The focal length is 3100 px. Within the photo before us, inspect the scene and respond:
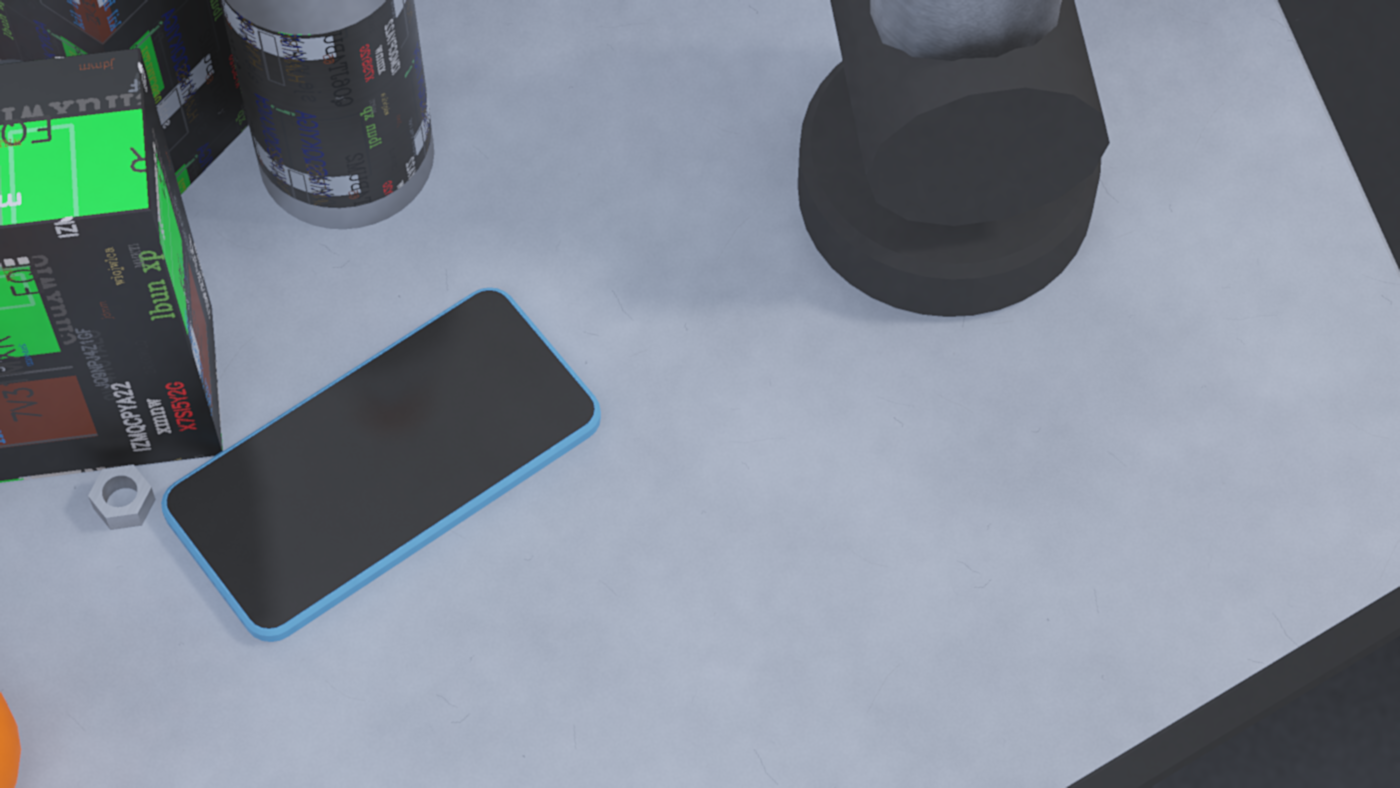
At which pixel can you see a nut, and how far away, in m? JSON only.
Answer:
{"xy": [118, 482], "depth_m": 1.096}

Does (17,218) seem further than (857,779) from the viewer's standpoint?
No

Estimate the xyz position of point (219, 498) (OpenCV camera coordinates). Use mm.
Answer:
(-169, 37, 1090)

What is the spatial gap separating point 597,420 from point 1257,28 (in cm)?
30.6

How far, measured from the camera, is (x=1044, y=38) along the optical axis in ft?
3.397

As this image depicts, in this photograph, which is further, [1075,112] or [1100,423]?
[1100,423]

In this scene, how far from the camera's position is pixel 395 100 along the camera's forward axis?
109.8 centimetres

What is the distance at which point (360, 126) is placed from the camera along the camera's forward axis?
3.596ft

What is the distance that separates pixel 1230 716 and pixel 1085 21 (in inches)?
26.38

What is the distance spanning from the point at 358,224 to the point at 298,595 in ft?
0.506

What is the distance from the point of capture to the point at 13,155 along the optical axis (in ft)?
3.183

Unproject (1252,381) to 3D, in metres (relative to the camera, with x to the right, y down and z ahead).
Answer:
(0.200, -0.005, 1.121)

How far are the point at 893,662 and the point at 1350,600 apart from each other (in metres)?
0.161

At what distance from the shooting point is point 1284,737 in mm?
581

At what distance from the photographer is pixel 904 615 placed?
3.534ft

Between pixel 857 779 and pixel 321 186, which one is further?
pixel 321 186

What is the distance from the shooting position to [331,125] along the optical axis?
1091 mm

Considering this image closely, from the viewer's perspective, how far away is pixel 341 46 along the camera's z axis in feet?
3.451
